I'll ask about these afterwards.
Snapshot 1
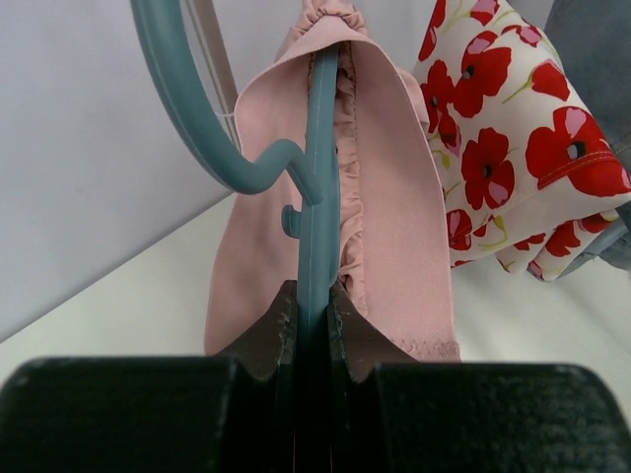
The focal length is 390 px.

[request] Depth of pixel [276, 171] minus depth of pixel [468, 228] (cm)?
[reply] Roughly -21.7 cm.
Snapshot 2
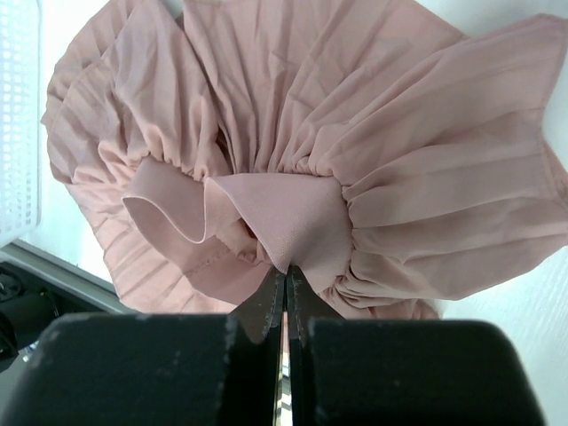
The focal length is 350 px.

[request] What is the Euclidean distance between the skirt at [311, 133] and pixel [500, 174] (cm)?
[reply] Roughly 12.1 cm.
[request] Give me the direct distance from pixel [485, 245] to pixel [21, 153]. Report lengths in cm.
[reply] Roughly 45.8 cm.
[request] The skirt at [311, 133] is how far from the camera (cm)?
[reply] Roughly 23.9 cm.
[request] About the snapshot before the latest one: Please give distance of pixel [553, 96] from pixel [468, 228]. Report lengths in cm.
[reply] Roughly 11.2 cm.
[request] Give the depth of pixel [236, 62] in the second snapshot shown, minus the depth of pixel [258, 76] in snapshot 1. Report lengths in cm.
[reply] 10.4 cm.
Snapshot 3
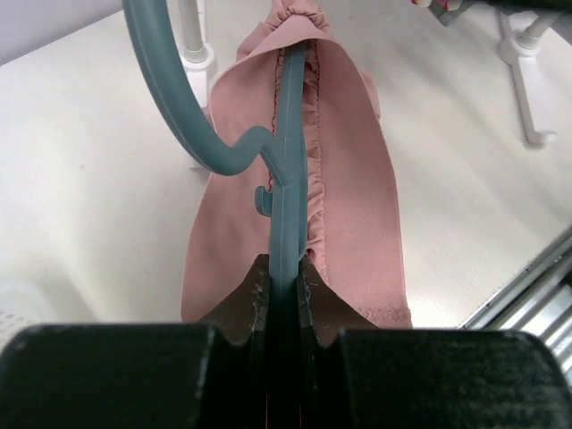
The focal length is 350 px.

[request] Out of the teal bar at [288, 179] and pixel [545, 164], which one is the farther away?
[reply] Pixel [545, 164].
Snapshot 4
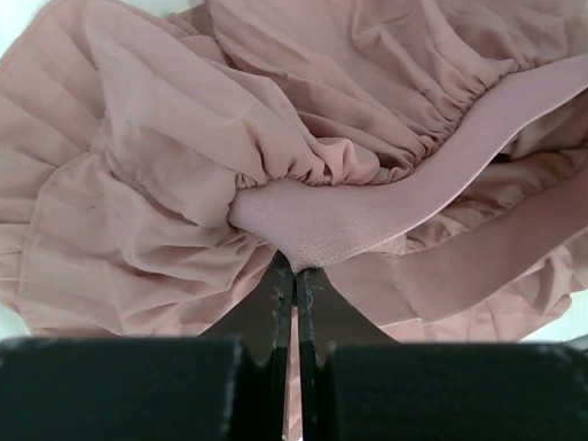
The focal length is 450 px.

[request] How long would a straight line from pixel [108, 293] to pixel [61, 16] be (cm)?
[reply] Roughly 16.6 cm.
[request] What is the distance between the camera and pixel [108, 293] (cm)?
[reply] Roughly 24.9 cm.
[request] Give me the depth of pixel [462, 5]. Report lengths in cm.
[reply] Roughly 27.3 cm.
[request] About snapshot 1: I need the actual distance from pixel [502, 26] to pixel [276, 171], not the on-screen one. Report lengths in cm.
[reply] Roughly 27.0 cm.
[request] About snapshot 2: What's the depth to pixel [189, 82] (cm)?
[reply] Roughly 26.2 cm.
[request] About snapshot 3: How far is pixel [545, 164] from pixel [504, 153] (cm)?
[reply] Roughly 6.5 cm.
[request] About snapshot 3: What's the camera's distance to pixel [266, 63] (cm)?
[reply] Roughly 16.4 cm.
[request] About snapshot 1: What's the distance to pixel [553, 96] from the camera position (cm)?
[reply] Roughly 23.9 cm.
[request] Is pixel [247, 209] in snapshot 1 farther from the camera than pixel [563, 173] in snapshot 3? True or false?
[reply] False.
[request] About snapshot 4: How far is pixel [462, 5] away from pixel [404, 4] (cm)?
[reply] Roughly 4.0 cm.
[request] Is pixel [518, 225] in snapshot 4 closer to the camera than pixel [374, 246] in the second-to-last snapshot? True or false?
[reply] False.
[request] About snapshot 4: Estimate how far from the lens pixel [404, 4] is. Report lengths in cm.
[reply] Roughly 26.5 cm.
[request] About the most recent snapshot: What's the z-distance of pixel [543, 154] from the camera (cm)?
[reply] Roughly 24.4 cm.
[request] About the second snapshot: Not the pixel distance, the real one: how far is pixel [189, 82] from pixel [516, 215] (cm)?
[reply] Roughly 24.4 cm.
